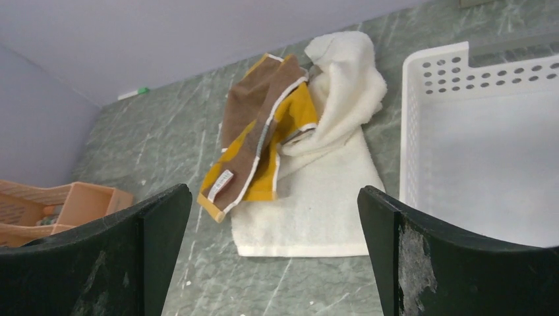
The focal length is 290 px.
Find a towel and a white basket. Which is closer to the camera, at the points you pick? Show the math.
Towel: pixel (270, 116), depth: about 38.5 cm
White basket: pixel (480, 161), depth: about 32.0 cm
Depths: 32.0 < 38.5
Closer: white basket
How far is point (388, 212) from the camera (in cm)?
10.4
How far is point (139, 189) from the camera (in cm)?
58.9
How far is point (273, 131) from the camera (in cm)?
39.8
